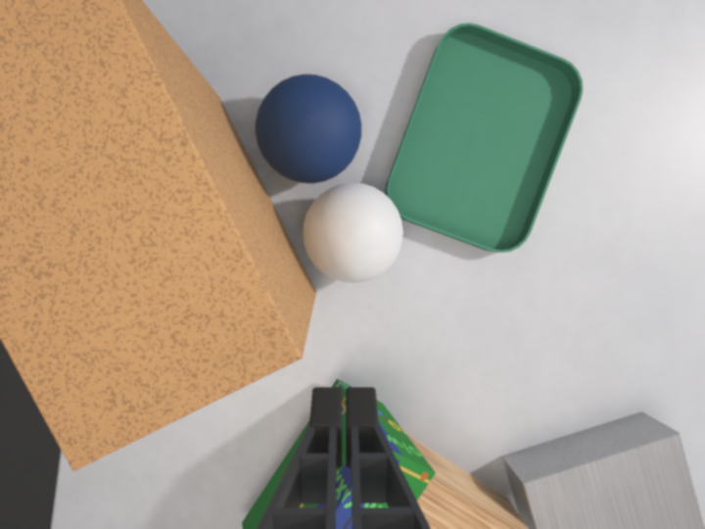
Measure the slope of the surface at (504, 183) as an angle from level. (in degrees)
0°
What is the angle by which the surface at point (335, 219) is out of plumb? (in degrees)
64°
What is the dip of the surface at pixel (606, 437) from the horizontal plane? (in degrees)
90°
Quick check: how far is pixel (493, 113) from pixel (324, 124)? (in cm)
14.0 cm
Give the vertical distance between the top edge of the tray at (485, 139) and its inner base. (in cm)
1.5 cm
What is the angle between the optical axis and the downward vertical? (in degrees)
4°
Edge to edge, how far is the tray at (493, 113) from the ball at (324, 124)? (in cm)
3.0 cm
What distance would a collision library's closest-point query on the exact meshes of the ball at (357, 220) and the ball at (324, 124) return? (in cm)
0.6 cm
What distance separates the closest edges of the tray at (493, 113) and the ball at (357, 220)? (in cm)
0.4 cm
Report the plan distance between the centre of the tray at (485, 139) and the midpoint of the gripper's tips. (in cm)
16.0 cm
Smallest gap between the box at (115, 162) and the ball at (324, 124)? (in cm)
1.0 cm
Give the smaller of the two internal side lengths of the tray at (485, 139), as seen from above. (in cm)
10.4 cm
